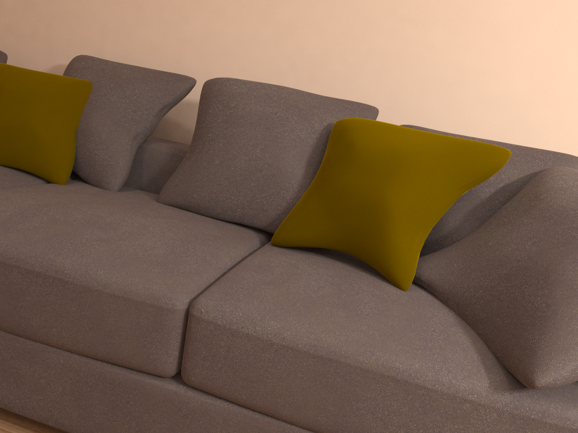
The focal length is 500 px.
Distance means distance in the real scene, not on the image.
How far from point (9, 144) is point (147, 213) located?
78cm

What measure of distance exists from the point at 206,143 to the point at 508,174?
1123mm

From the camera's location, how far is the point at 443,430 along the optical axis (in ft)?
3.67

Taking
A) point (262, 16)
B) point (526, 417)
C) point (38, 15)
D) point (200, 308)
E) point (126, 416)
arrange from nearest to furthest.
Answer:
point (526, 417) < point (200, 308) < point (126, 416) < point (262, 16) < point (38, 15)

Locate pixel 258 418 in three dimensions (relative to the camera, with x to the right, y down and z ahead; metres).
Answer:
(-0.08, 0.50, 1.24)

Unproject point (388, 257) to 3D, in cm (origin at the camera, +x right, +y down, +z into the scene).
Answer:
(30, 12, 150)

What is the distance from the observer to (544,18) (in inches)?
86.3

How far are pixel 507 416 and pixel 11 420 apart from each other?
137cm

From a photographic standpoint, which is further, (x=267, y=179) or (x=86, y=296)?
(x=267, y=179)

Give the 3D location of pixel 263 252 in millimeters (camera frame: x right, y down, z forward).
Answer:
(-87, 121, 1688)

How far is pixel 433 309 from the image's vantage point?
138 cm

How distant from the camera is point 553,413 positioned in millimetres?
1060

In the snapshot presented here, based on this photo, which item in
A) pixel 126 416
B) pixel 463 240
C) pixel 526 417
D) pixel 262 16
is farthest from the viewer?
pixel 262 16

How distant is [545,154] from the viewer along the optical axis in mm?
1690

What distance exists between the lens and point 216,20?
8.39ft

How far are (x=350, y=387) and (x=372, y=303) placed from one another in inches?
10.6

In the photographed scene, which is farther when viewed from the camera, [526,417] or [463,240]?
[463,240]

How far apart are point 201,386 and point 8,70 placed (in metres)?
1.77

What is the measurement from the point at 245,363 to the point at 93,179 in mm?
1299

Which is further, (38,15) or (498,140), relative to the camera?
(38,15)

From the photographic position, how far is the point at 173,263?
1417 millimetres

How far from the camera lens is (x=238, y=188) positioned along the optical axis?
6.23ft

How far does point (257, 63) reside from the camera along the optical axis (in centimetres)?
255
